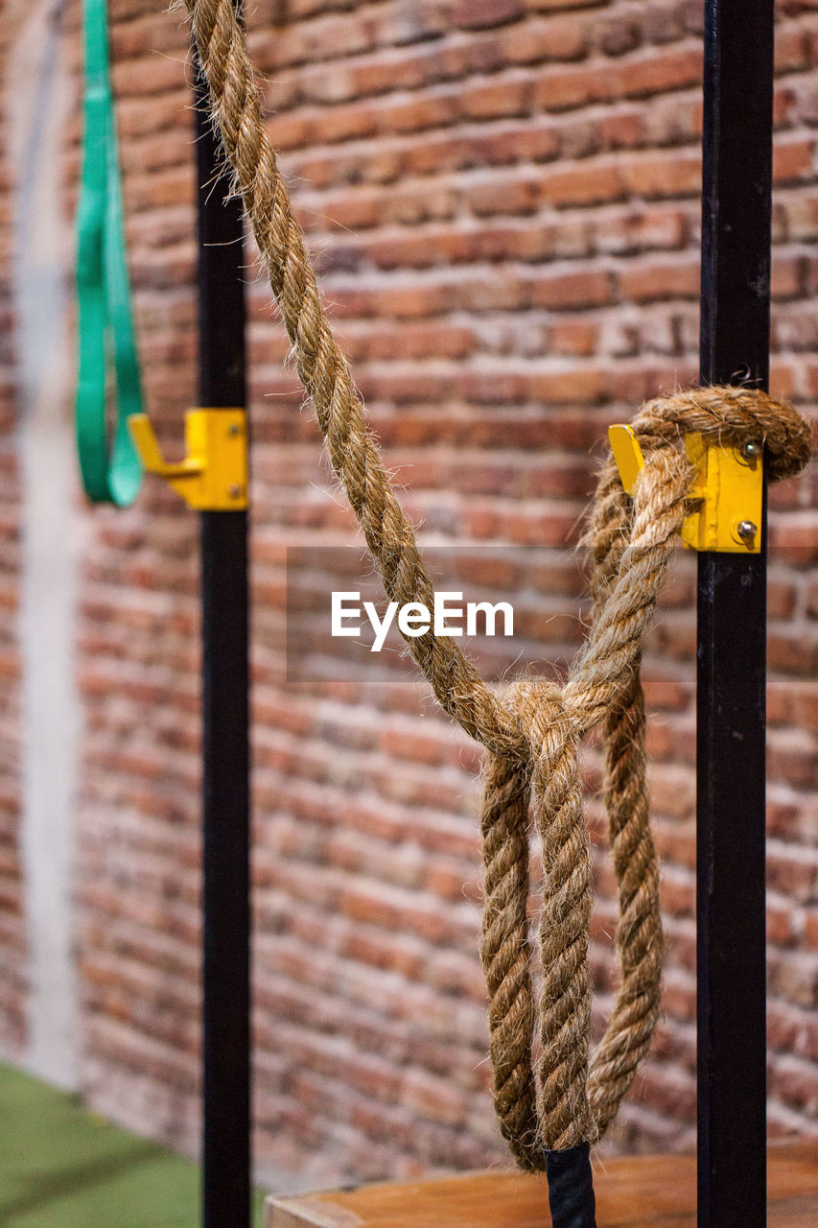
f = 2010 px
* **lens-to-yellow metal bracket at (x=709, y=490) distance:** 1.58 metres.
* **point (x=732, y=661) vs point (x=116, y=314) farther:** Point (x=116, y=314).
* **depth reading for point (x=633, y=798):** 1.74 metres.
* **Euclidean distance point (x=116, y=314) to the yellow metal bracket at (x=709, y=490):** 0.76 metres.
